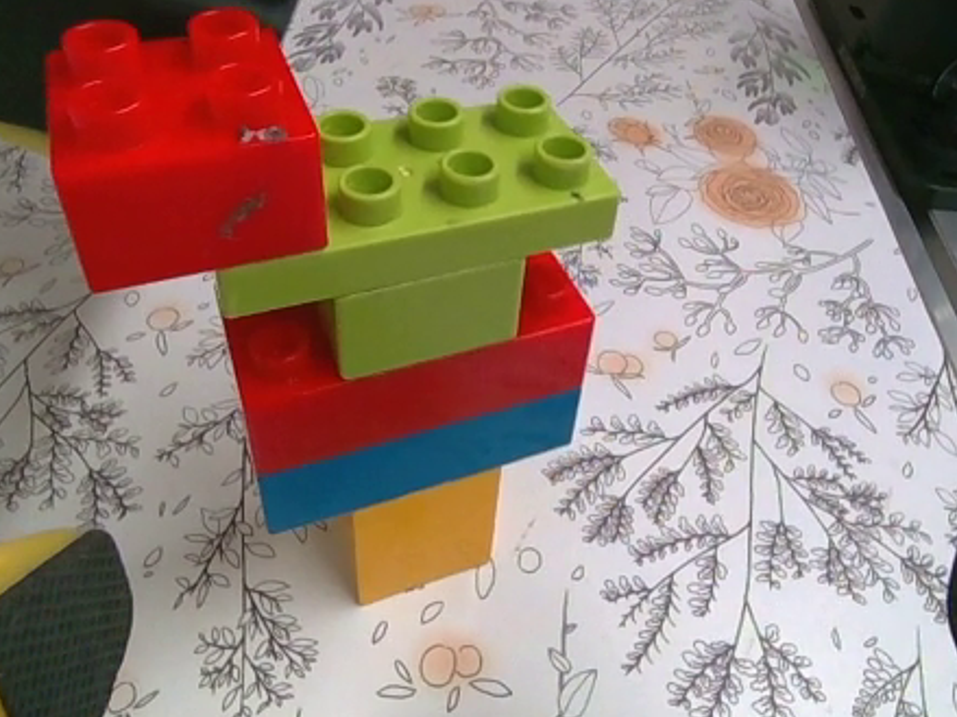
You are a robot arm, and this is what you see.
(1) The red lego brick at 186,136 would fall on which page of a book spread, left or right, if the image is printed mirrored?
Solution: Right
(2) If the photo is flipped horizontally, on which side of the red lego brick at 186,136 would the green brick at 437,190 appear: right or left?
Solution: Left
